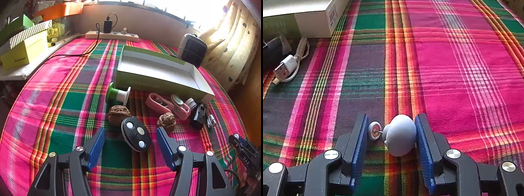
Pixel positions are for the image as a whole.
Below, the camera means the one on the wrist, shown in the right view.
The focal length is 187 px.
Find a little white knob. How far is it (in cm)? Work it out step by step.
Location: (400, 137)
Endpoints: (384, 142), (416, 128)
Apparent span = √((416 - 384)² + (142 - 128)²) = 35 px
Actual span ≈ 2.0 cm
Distance = focal length · actual span / apparent span = 187 · 2.0 / 35 = 10.7 cm
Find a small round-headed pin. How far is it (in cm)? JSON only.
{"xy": [373, 130], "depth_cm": 11.9}
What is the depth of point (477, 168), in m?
0.063
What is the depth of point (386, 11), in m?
0.240
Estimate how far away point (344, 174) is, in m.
0.068
